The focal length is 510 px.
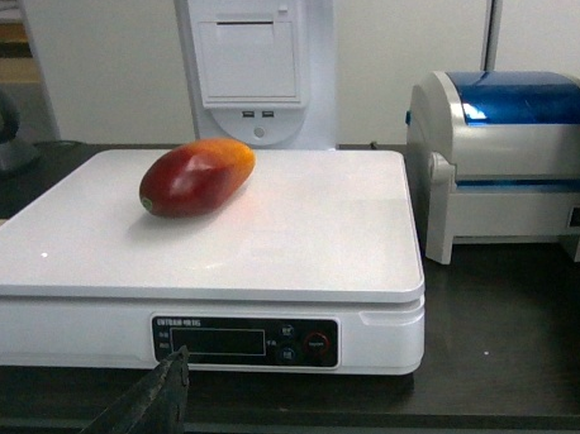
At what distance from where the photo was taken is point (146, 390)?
87mm

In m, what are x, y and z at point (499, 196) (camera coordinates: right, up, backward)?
(0.203, 0.020, -0.480)

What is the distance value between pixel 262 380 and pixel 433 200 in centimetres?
24.2

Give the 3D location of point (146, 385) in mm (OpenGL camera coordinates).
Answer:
(-24, -29, -89)

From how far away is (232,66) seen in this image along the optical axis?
23.94 inches

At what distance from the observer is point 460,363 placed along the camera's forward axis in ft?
1.302

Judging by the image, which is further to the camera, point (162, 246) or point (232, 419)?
point (162, 246)

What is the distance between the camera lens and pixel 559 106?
0.467 meters

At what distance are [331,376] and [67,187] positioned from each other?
327mm

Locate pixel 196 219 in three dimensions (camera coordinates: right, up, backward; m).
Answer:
(-0.079, -0.003, -0.453)

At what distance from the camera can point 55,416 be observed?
1.240ft

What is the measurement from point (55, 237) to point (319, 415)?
0.260 metres

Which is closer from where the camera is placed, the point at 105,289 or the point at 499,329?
the point at 105,289

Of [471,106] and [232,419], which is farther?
[471,106]

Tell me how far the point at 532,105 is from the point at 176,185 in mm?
333

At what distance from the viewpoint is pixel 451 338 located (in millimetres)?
425

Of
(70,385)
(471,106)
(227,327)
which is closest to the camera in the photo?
(227,327)

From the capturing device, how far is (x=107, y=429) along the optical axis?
79 mm

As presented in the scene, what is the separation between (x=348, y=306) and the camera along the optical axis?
0.353 metres

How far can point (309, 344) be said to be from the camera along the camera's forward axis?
0.358m

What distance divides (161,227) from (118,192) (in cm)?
9.7

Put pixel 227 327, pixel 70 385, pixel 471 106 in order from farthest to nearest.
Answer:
pixel 471 106 → pixel 70 385 → pixel 227 327

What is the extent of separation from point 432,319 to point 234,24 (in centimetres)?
38.5
